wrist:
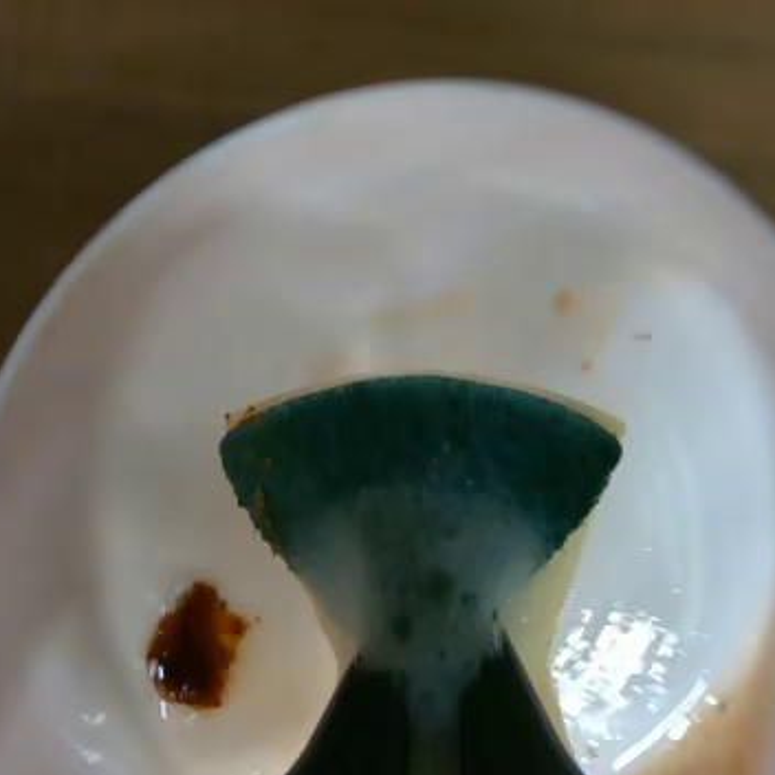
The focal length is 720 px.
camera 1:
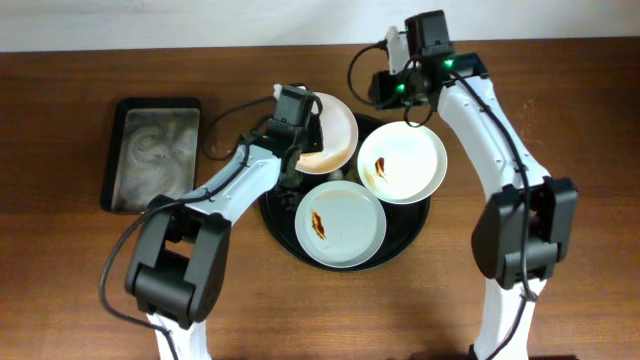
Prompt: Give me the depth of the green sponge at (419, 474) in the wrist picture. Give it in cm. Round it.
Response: 8 centimeters

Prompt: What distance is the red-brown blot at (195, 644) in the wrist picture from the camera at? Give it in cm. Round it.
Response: 15 centimeters

